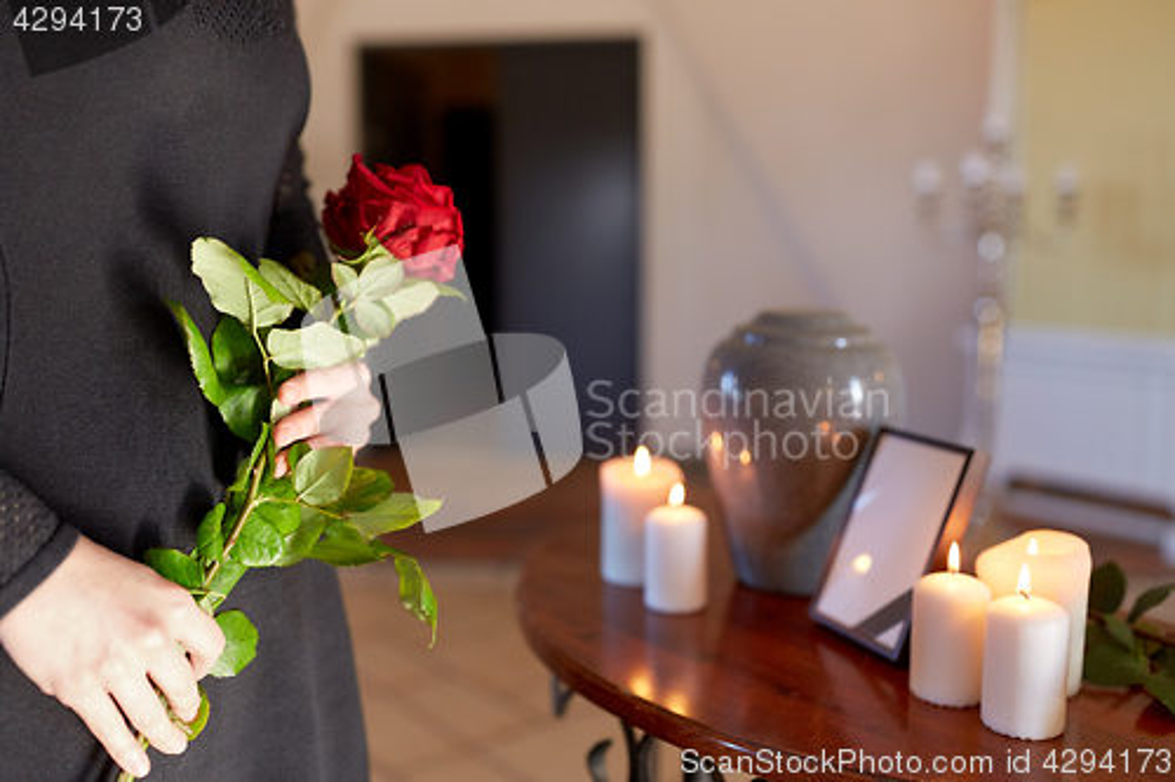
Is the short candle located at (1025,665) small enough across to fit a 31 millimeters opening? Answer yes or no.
No.
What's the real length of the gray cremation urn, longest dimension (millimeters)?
Maybe 252 millimeters.
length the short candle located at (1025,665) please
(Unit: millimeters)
It's 124 millimeters long.
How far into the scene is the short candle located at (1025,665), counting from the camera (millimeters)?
I'd say 951 millimeters.
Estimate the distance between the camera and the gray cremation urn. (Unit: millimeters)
It's about 1186 millimeters away.
